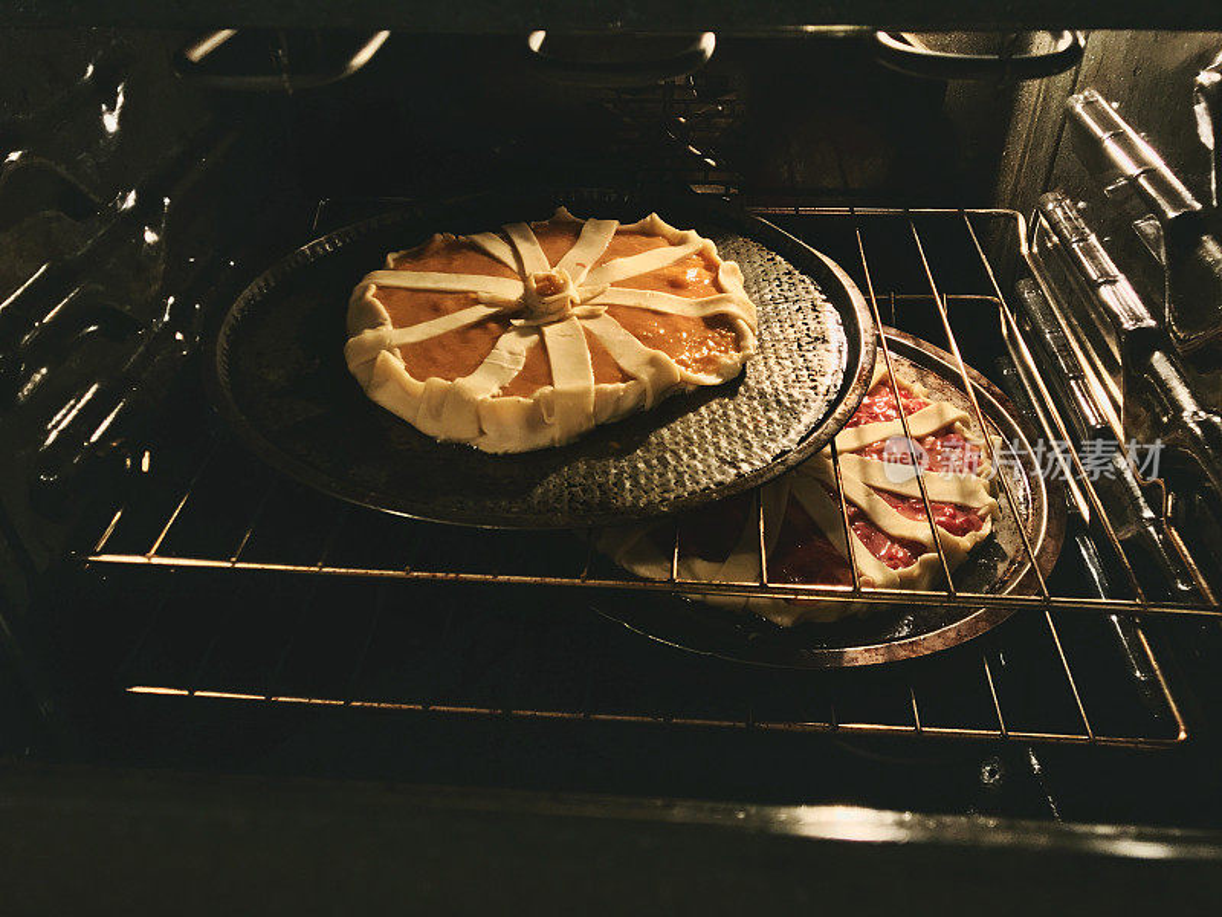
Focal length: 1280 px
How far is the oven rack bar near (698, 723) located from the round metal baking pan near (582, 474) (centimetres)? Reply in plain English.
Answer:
Straight-line distance, the oven rack bar near (698, 723) to the round metal baking pan near (582, 474): 16.5 cm.
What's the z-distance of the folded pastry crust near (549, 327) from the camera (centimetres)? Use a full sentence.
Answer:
In camera coordinates, the folded pastry crust near (549, 327) has a depth of 71.3 cm.
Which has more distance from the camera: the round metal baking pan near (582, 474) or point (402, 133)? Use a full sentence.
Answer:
Comparing point (402, 133) with the round metal baking pan near (582, 474), the object at greater depth is point (402, 133).
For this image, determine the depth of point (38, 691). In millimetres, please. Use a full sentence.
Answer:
The camera is separated from point (38, 691) by 653 mm.
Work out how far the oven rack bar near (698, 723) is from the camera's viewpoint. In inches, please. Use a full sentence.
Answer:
The oven rack bar near (698, 723) has a depth from the camera of 28.2 in.
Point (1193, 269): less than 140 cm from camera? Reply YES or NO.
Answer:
YES
